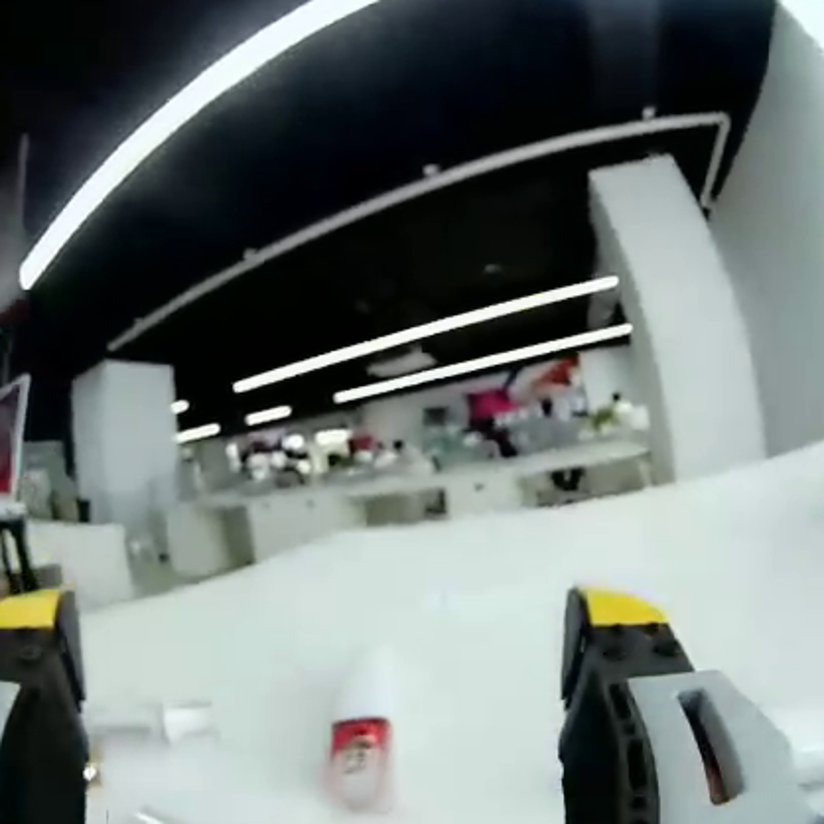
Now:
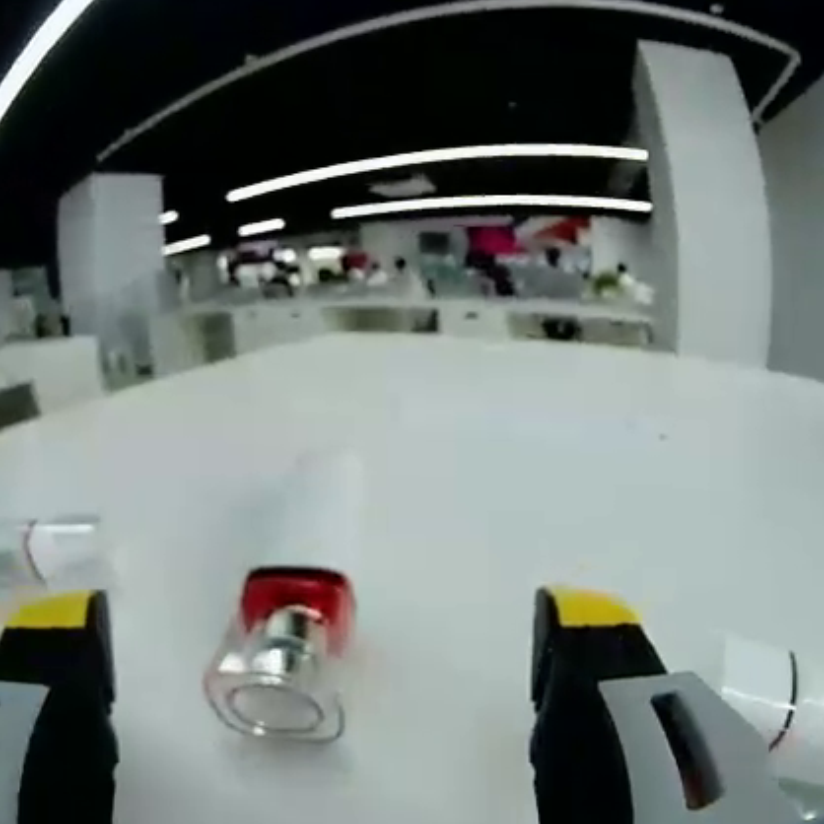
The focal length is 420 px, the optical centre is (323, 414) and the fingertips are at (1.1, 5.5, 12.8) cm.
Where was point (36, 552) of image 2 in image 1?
[168, 727]
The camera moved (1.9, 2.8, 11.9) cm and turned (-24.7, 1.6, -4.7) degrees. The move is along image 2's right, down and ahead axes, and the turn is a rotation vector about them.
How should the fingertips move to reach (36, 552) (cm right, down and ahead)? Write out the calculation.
Same point in image 1: (168, 727)
Lens distortion: too large to triangulate
Estimated depth ≈ 16.8 cm
Right of the camera ≈ -14.6 cm
Down from the camera ≈ 7.1 cm
From the fingertips = (right, down, depth) - fingertips = (-14.6, 7.1, 16.8) - (1.1, 5.5, 12.8) = (-15.7, 1.6, 4.0) cm
Would closing now pinch that exact spot? no
